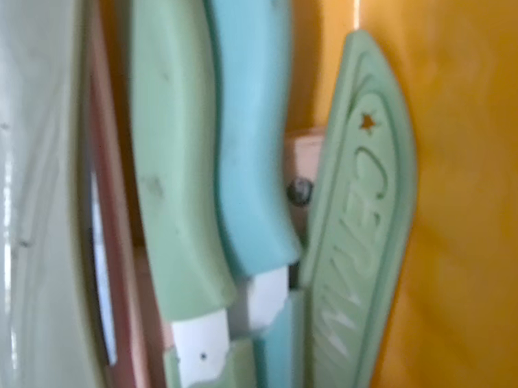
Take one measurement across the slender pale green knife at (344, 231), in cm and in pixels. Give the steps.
Actual size ~ 1.9 cm
Opposite edges: (308, 224), (406, 244)
Size in pixels = sqrt((406 - 308)**2 + (244 - 224)**2) = 100 px
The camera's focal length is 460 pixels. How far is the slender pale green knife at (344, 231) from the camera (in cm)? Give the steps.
Depth = focal length * actual size / size in pixels = 460 * 1.9 / 100 = 8.7 cm
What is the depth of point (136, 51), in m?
0.076
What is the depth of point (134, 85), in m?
0.077
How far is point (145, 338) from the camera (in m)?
0.089
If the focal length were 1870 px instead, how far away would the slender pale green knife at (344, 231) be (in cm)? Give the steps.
Depth = focal length * actual size / size in pixels = 1870 * 1.9 / 100 = 35.5 cm
